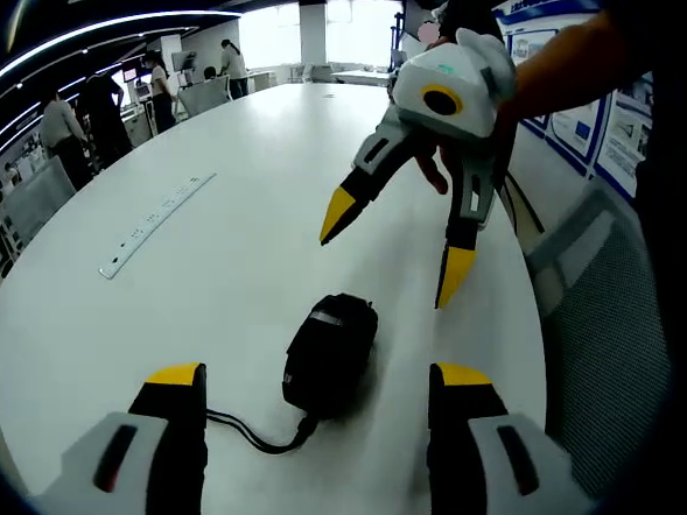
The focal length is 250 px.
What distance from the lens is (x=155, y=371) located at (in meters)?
0.170

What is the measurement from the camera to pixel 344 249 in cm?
29.7

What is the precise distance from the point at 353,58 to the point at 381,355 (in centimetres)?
591.8

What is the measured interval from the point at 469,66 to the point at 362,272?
226 millimetres

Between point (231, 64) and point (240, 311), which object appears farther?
point (231, 64)

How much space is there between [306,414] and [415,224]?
277 millimetres

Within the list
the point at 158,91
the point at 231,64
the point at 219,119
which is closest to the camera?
the point at 219,119

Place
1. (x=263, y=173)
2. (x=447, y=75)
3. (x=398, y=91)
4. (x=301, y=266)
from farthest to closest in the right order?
(x=263, y=173)
(x=301, y=266)
(x=398, y=91)
(x=447, y=75)

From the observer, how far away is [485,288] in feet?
0.865

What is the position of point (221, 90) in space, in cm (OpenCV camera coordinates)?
(-118.2, -166.0, 179.3)

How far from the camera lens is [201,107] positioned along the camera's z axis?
168.5 centimetres

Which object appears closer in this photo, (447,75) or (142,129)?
(447,75)

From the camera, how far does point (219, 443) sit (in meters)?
0.140

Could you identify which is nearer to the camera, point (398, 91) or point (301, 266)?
point (398, 91)

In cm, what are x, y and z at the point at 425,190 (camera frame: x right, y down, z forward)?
(14.5, -11.8, 40.9)

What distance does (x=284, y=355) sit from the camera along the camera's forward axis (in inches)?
7.97

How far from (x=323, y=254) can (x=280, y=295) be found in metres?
0.074

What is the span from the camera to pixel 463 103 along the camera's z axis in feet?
0.387

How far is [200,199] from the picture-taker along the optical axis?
1.207 feet

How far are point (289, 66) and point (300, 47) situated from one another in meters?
0.577

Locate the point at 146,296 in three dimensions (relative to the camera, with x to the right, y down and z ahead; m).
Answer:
(-0.239, 0.049, 0.227)

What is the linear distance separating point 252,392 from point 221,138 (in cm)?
70.3

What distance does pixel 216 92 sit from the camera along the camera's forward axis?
1759 millimetres
